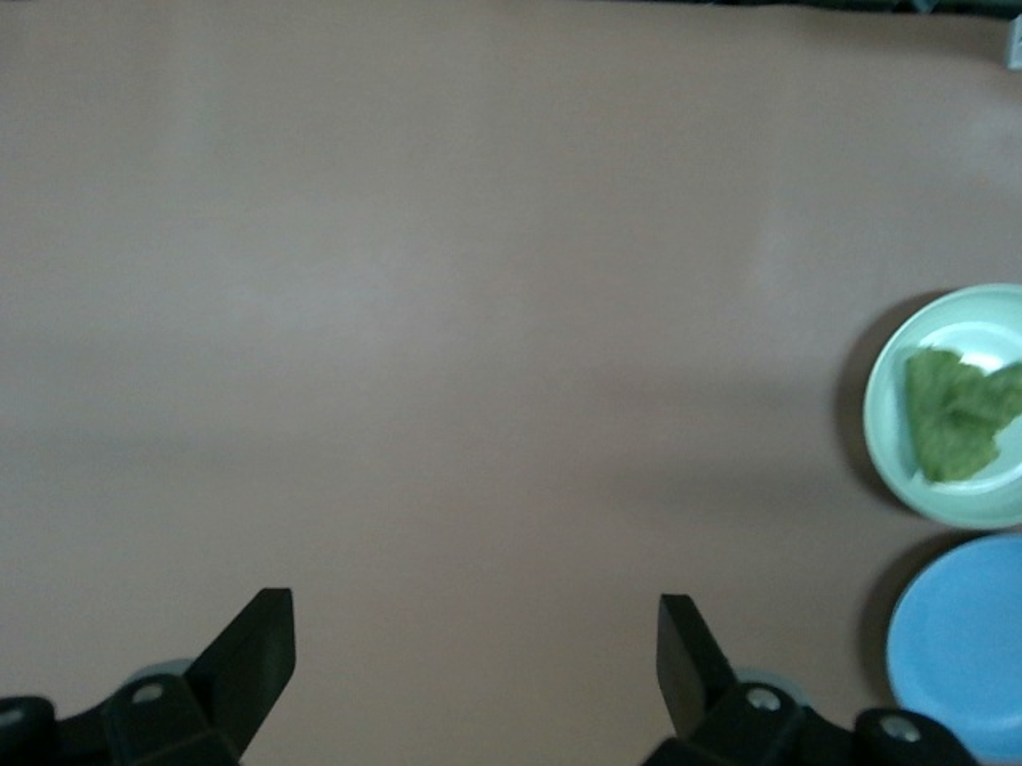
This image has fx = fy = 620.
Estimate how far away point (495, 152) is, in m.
0.526
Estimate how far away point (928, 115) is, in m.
0.510
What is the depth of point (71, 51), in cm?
53.3
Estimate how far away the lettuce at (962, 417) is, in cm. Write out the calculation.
Real span ≈ 10.0 cm
Opposite edges: (962, 359), (962, 479)
Apparent span = 479 - 359 = 120 px
Depth = focal length * real span / apparent span = 620 * 10.0 / 120 = 51.7 cm
